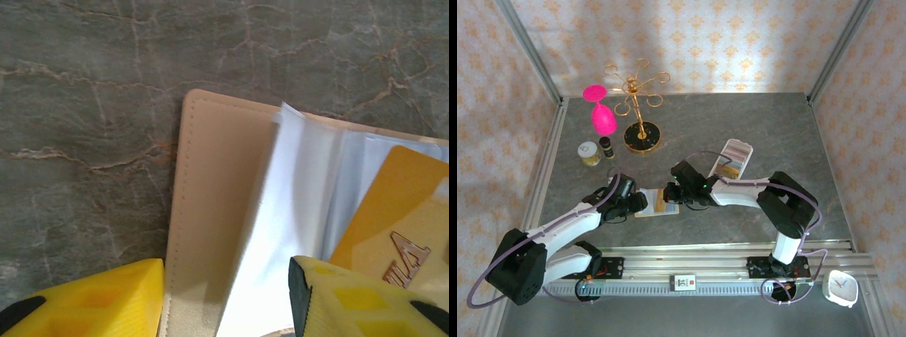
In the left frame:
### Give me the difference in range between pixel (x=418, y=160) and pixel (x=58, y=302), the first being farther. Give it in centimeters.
5.0 cm

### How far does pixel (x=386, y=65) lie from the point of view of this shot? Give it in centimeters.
14.3 cm

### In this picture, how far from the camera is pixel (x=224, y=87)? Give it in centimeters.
11.2 cm

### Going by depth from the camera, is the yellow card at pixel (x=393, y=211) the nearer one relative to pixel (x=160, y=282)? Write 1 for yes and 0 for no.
0

